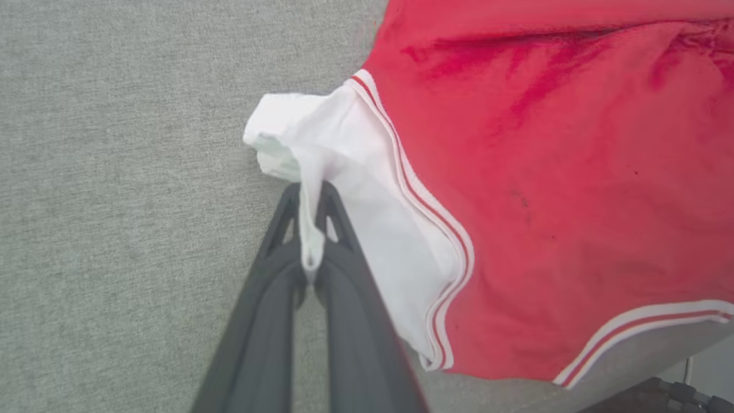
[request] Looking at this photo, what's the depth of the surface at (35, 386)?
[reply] Seen from the camera, the surface at (35, 386) lies at a depth of 5.7 inches.
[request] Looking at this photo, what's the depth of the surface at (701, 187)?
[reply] Seen from the camera, the surface at (701, 187) lies at a depth of 9.7 inches.
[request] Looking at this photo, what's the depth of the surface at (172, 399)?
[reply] Seen from the camera, the surface at (172, 399) lies at a depth of 6.3 inches.
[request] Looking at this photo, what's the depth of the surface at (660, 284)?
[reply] Seen from the camera, the surface at (660, 284) lies at a depth of 8.8 inches.
